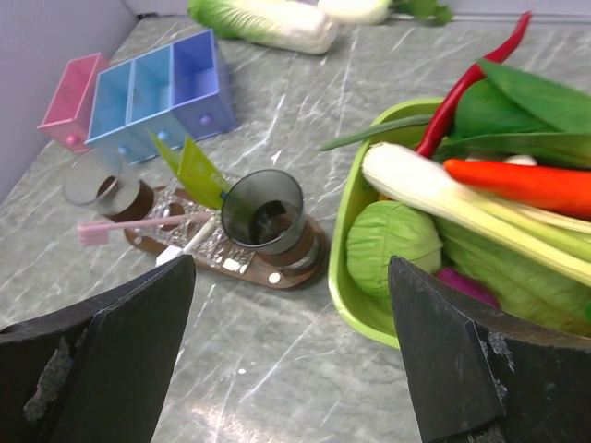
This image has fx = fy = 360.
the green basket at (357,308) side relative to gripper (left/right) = Right.
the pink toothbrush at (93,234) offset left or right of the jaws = Left: 207 mm.
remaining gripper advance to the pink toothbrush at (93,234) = 139 mm.
